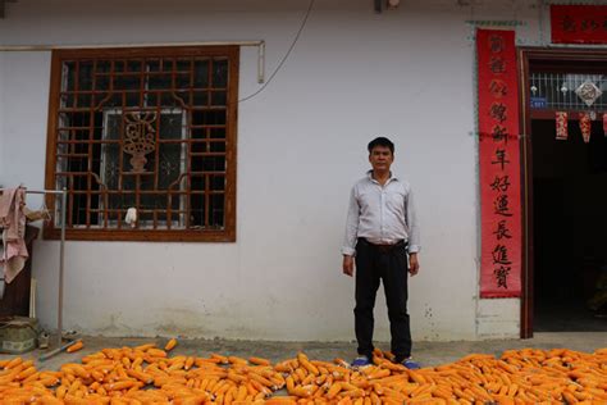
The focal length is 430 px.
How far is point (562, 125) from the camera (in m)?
4.324
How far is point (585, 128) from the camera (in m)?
4.352
